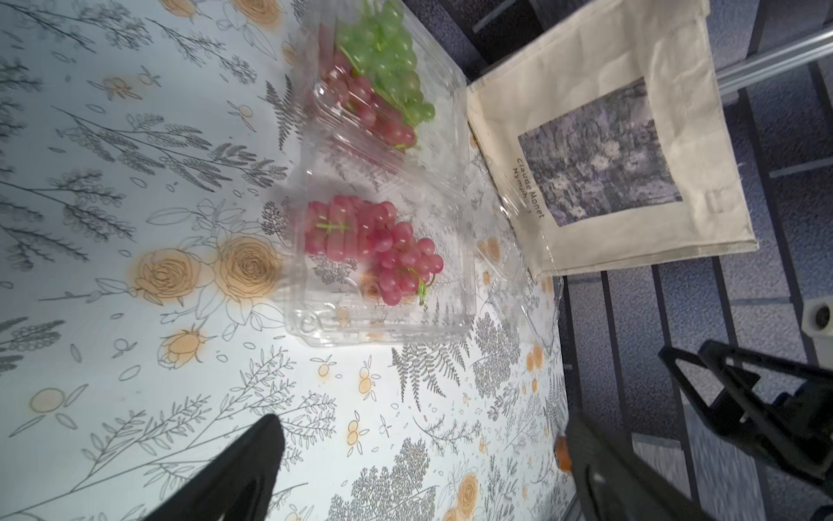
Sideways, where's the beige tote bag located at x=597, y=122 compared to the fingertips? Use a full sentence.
To line the gripper up with the beige tote bag located at x=597, y=122, it needs to move 22.4cm right.
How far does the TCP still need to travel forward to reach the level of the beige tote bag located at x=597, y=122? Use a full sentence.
Only counting the approach direction, the beige tote bag located at x=597, y=122 is forward of the fingertip plane by 34.2cm.
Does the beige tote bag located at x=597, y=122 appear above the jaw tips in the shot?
Yes.
